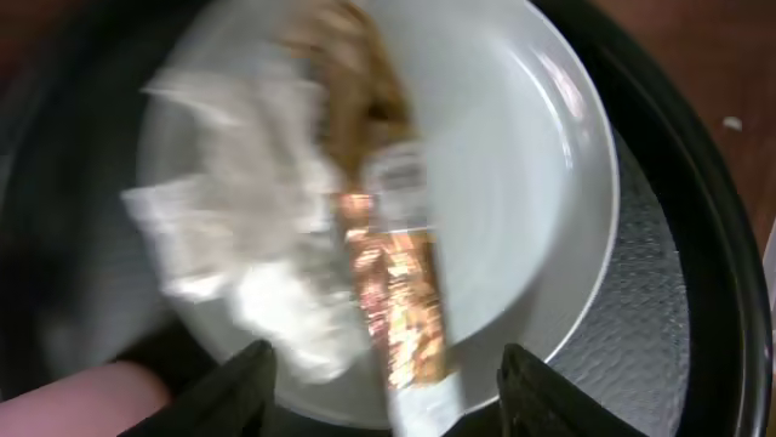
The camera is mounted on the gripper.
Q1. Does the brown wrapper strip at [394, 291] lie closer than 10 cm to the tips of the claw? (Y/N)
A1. Y

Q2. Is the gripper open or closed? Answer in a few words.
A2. The gripper is open.

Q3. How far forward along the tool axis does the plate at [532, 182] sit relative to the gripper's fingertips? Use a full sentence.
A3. Counting only the direction the gripper points, the plate at [532, 182] is ahead of the jaw tips by 8.8 cm.

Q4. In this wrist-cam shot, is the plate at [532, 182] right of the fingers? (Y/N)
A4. Y

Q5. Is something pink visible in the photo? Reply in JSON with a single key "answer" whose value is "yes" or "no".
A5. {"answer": "yes"}

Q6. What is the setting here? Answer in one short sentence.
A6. Crumpled wrapper-like items lie on a pale round dish, which sits on a round black tray.

